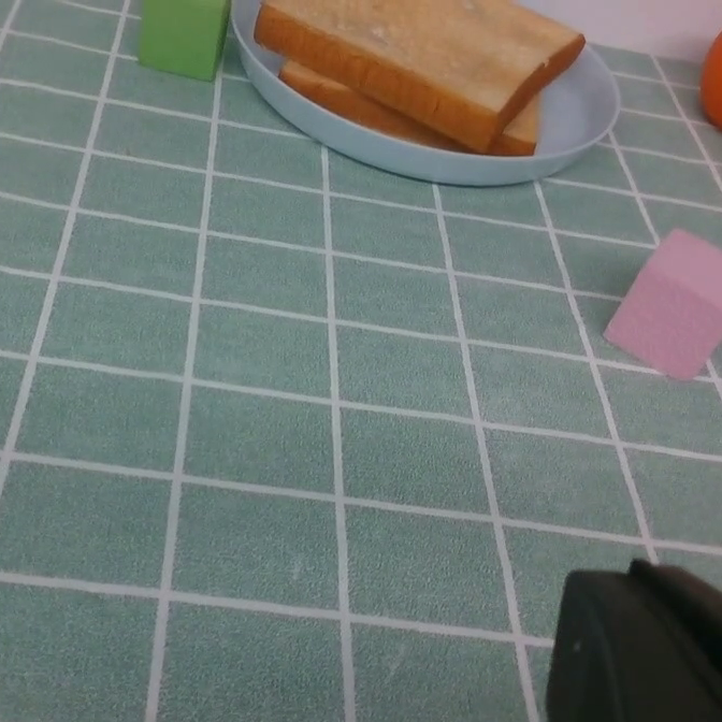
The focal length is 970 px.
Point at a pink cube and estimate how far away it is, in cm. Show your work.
Position in the image: (679, 300)
Edge pixels: (647, 363), (717, 247)
Size in pixels = sqrt((717 - 647)**2 + (363 - 247)**2) = 135 px
Real size ~ 4.8 cm
Depth = focal length * real size / size in pixels = 970 * 4.8 / 135 = 34.5 cm
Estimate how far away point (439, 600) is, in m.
0.264
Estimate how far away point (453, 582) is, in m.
0.270
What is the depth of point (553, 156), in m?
0.418
